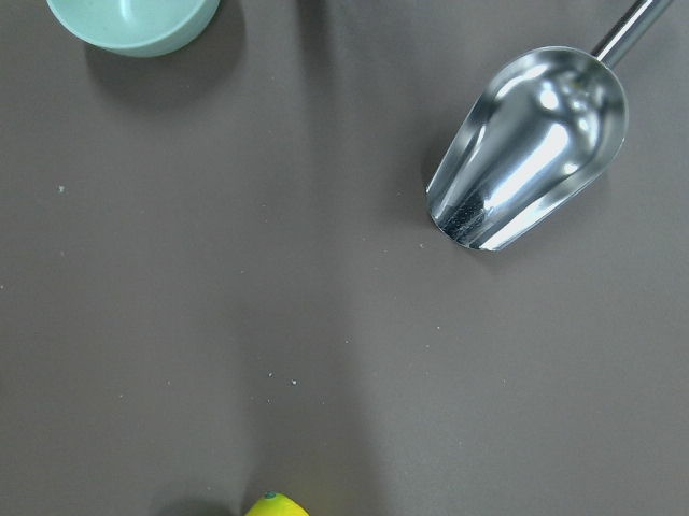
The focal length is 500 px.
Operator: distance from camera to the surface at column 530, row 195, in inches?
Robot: About 13.7 in
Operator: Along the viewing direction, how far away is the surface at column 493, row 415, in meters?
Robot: About 0.367 m
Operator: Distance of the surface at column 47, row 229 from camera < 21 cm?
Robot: Nope
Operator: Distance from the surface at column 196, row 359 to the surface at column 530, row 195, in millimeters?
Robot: About 279 mm
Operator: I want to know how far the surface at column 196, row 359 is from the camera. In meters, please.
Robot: About 0.391 m
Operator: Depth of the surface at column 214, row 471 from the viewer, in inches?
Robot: About 15.2 in
